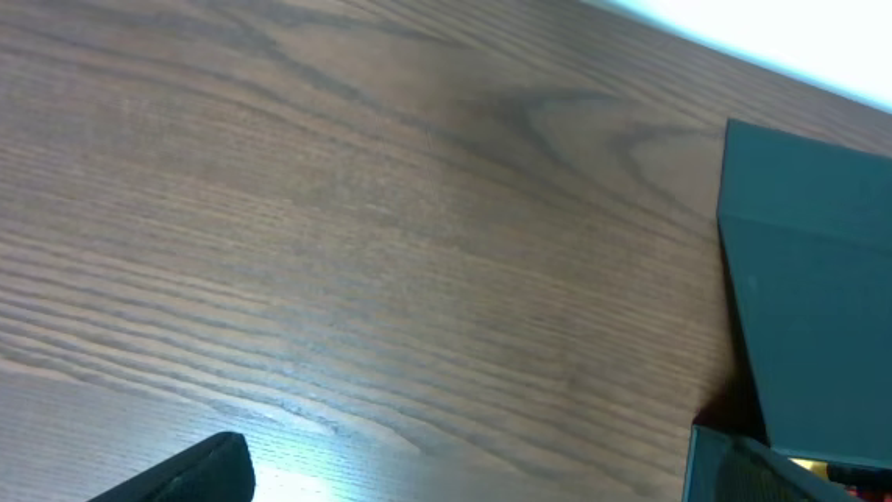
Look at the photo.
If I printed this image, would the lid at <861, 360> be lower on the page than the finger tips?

no

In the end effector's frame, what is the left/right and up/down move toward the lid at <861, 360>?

right 26.5 centimeters; down 13.0 centimeters

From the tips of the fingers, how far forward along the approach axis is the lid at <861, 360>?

approximately 21.8 centimeters

